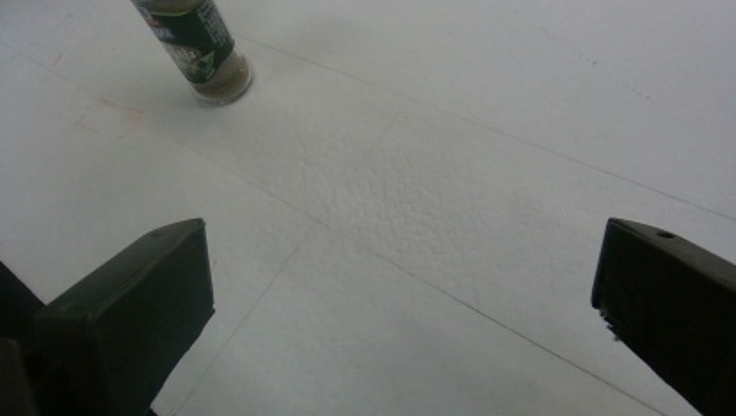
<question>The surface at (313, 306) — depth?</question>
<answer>175 mm</answer>
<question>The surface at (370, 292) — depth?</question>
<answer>175 mm</answer>
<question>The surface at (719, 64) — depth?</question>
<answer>211 mm</answer>
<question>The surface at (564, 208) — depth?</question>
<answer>182 mm</answer>
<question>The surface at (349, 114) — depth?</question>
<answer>227 mm</answer>
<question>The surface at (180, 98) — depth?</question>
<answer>253 mm</answer>
